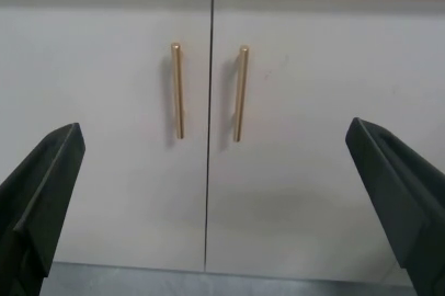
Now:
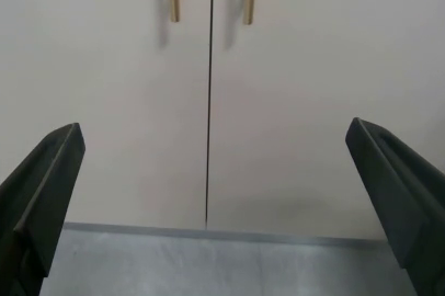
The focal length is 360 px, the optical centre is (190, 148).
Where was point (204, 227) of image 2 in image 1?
[203, 268]
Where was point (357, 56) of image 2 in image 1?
[326, 156]
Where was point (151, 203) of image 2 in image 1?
[158, 252]
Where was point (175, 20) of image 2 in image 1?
[181, 136]
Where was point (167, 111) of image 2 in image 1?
[172, 189]
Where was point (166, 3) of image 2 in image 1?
[173, 121]
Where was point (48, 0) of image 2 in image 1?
[80, 116]
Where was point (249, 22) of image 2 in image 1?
[238, 138]
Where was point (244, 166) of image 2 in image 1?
[237, 227]
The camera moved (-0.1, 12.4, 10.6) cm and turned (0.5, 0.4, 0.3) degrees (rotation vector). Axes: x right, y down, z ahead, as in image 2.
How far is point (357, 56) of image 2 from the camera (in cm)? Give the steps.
Match in image 1: (326, 156)
Lens distortion: small
With the camera's turn undone = (326, 156) rotated by (-0.5, -0.4, -0.3) degrees = (323, 158)
Parallax in y = 158 − 56 = 102 px
Pixels from centre = 158 − 148 = 10 px
Depth = (focal length × move down − pixels from centre × move ahead) / parallax = (360 × 12.4 − 10 × 10.6) / 102 = (4464 − 106) / 102 = 4358 / 102 = 42.7 cm
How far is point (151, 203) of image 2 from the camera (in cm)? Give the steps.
Match in image 1: (158, 252)
Lens distortion: small
With the camera's turn undone = (158, 252) rotated by (-0.5, -0.4, -0.3) degrees = (156, 256)
Parallax in y = 256 − 203 = 53 px
Pixels from centre = 256 − 148 = 108 px
Depth = (focal length × move down − pixels from centre × move ahead) / parallax = (360 × 12.4 − 108 × 10.6) / 53 = (4464 − 1144.8) / 53 = 3319.2 / 53 = 62.6 cm
